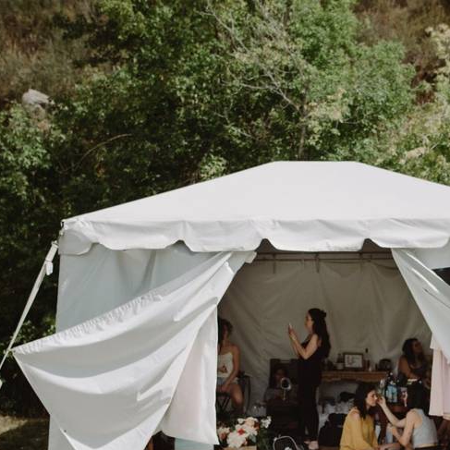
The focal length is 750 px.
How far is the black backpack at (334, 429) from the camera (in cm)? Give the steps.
Endpoints: (335, 413), (327, 446)
Physical size ≈ 34.2 cm
Size in the image = sqrt((335 - 327)^2 + (446 - 413)^2) = 34 px
Depth = focal length * physical size / size in the image = 750 * 34.2 / 34 = 754.4 cm
